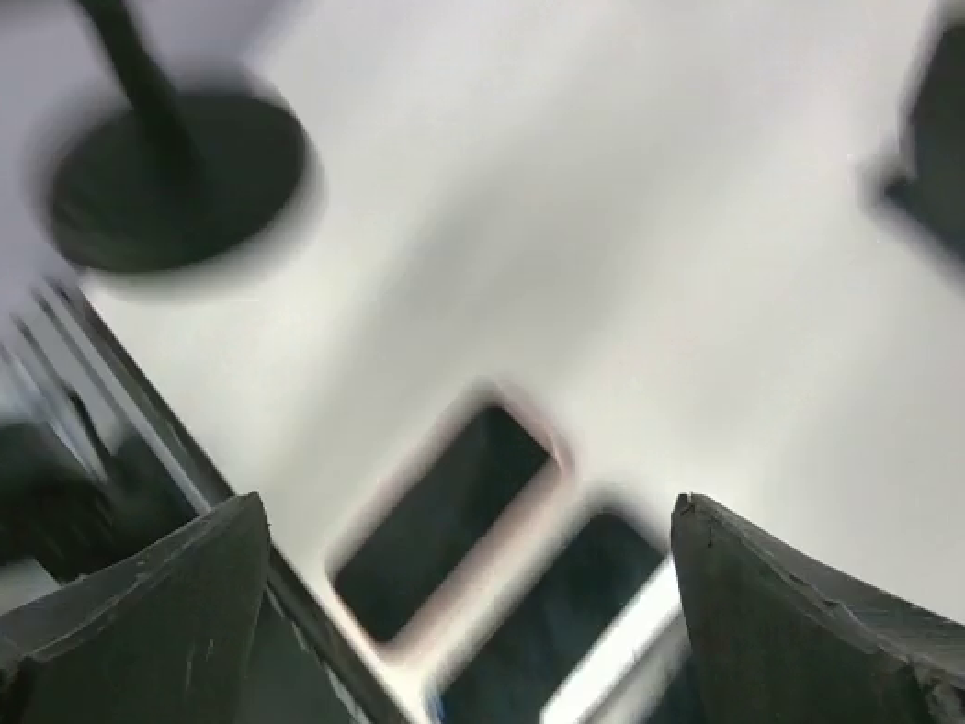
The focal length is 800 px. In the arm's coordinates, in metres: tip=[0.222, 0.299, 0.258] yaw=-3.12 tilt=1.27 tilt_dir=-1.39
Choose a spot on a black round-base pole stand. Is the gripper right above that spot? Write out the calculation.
Black round-base pole stand: pixel (179, 175)
Going straight down, the gripper lands at: (727, 624)
Offset right in the image ~ -0.150 m
Offset up in the image ~ 0.157 m
Image right, in the arm's axes = (cos(yaw), sin(yaw)) = (cos(-3.12), sin(-3.12)) = (-1.000, -0.022)
Image up, in the arm's axes = (-sin(yaw), cos(yaw)) = (0.022, -1.000)
Move = offset right * image right + offset up * image up = -0.150 * (-1.000, -0.022) + 0.157 * (0.022, -1.000) = (0.153, -0.154) m
New position = tip + move = (0.222, 0.299) + (0.153, -0.154) = (0.375, 0.145) m
Length of the move = sqrt(0.153**2 + (-0.154)**2) = 0.217 m
Lined up (within 0.02 m)? 0.217 >= 0.02, so no
